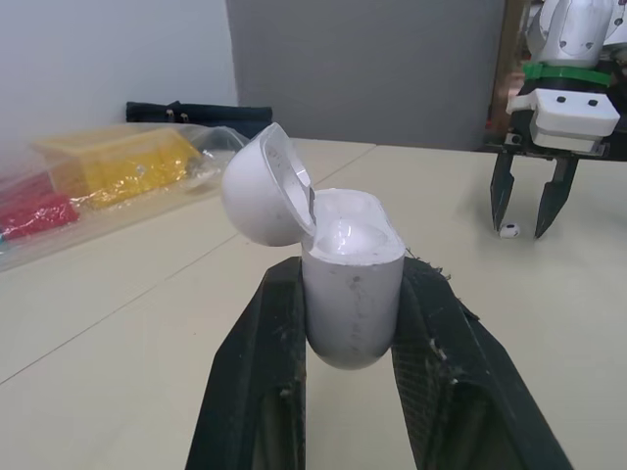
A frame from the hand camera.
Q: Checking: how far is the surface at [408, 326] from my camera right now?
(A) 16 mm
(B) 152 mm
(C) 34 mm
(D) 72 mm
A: D
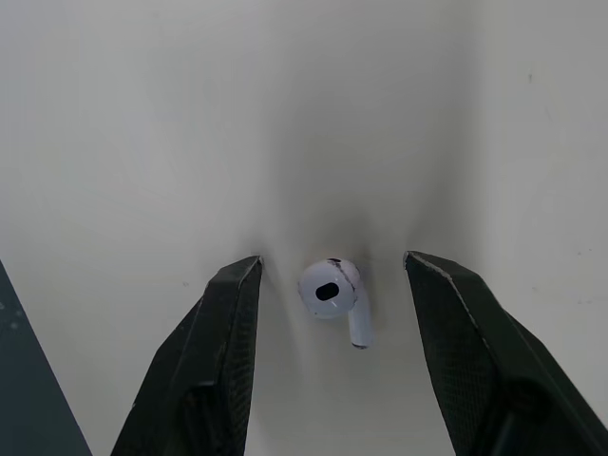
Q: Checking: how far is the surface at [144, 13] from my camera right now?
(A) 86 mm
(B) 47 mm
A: A
